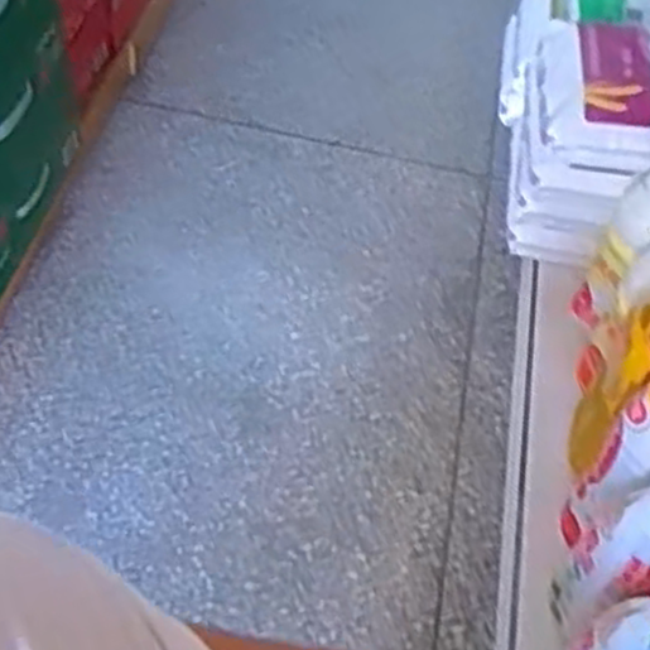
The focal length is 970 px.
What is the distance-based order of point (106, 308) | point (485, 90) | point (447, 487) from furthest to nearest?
point (485, 90) → point (106, 308) → point (447, 487)

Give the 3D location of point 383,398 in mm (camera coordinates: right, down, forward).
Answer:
(77, 95, 1332)

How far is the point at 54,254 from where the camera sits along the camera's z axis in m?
1.480

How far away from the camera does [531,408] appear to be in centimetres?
132.0

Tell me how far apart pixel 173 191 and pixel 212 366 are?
34.5cm

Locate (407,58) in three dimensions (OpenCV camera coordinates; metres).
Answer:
(0.159, -0.515, 1.834)

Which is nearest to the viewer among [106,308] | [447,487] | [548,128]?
[548,128]

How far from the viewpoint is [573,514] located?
3.498 ft

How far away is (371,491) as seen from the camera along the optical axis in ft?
4.117

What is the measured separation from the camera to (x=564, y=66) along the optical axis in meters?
1.237

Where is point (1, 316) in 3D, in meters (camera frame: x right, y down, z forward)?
(-0.465, -0.014, 1.382)

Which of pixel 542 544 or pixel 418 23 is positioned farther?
pixel 418 23

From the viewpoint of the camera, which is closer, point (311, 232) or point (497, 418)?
point (497, 418)

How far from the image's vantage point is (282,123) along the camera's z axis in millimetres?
1687

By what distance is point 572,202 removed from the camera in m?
1.216

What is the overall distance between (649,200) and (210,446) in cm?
62.7

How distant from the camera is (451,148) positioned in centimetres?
163.4

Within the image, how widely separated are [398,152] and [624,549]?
88.8cm

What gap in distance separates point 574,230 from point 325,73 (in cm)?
70.2

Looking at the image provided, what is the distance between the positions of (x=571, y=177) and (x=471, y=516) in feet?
1.428

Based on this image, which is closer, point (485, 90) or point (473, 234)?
point (473, 234)

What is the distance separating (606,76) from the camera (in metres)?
1.179

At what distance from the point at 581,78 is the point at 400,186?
449 mm
